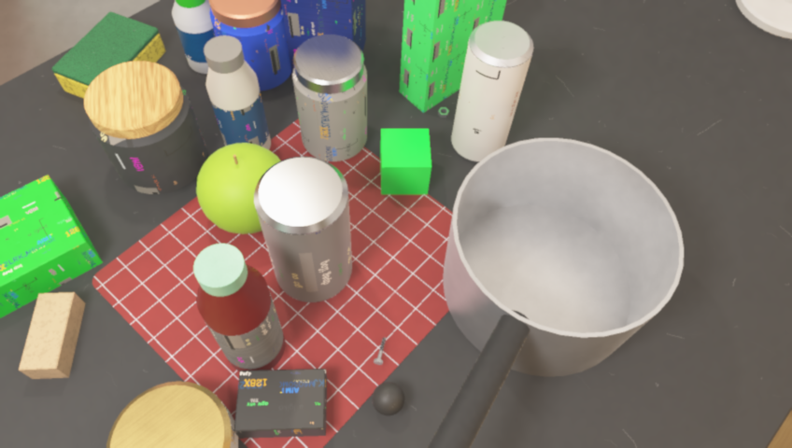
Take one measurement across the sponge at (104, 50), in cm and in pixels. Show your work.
Physical span ~ 10.6 cm
Edge pixels: (55, 75), (153, 26)
Span in pixels = sqrt((153 - 55)**2 + (75 - 26)**2) = 110 px
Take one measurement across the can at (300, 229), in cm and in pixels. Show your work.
Physical span ~ 6.2 cm
Edge pixels: (262, 231), (349, 227)
Span in pixels = sqrt((349 - 262)**2 + (231 - 227)**2) = 87 px
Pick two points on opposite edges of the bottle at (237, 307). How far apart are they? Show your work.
Physical span ~ 4.4 cm
Edge pixels: (204, 319), (270, 297)
Span in pixels = sqrt((270 - 204)**2 + (319 - 297)**2) = 70 px
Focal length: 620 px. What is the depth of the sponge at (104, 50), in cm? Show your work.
Distance from the camera = focal length * physical span / span in pixels = 620 * 10.6 / 110 = 59.7 cm
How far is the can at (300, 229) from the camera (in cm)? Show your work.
Distance from the camera = focal length * physical span / span in pixels = 620 * 6.2 / 87 = 44.2 cm
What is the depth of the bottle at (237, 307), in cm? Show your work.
Distance from the camera = focal length * physical span / span in pixels = 620 * 4.4 / 70 = 39.0 cm
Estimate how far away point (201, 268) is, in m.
0.38
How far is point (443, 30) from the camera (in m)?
0.55
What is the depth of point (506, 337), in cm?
40.6
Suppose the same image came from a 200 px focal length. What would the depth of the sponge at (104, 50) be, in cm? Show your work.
Distance from the camera = focal length * physical span / span in pixels = 200 * 10.6 / 110 = 19.3 cm
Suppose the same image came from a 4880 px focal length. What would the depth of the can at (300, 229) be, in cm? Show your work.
Distance from the camera = focal length * physical span / span in pixels = 4880 * 6.2 / 87 = 347.8 cm
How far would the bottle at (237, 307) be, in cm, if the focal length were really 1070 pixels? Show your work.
Distance from the camera = focal length * physical span / span in pixels = 1070 * 4.4 / 70 = 67.3 cm
